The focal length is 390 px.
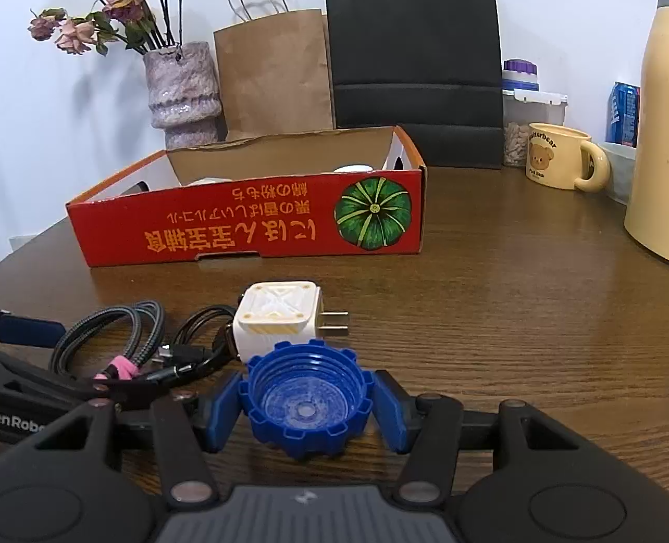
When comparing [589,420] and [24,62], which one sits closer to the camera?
[589,420]

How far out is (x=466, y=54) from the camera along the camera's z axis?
1.551ft

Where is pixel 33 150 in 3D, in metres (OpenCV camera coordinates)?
(-0.852, -0.361, 0.823)

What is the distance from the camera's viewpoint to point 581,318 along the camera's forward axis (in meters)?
0.222

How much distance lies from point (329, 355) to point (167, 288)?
0.652 feet

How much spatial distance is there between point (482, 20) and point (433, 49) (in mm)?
90

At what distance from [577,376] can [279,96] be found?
0.594 meters

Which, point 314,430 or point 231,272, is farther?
point 231,272

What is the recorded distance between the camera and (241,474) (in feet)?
0.488

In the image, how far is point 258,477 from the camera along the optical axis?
0.147 metres

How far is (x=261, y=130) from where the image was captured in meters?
0.638

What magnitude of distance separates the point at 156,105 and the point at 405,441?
680 millimetres

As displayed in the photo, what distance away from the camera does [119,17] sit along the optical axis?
1.471 feet

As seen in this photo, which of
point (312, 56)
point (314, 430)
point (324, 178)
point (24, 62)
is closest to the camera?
point (314, 430)

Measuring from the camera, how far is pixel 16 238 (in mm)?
1001

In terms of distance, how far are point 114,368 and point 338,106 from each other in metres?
0.497

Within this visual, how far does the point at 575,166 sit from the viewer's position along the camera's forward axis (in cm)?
43.6

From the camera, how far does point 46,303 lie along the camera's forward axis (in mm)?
285

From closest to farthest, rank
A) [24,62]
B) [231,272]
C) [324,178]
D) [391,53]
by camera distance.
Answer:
[324,178], [231,272], [391,53], [24,62]

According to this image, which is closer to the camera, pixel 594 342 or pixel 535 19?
pixel 594 342

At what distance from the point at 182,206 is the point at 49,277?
0.194m

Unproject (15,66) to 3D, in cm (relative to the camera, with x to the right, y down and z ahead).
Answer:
(-88.1, -59.9, 69.3)

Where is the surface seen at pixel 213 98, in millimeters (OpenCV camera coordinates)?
(-211, -312, 618)
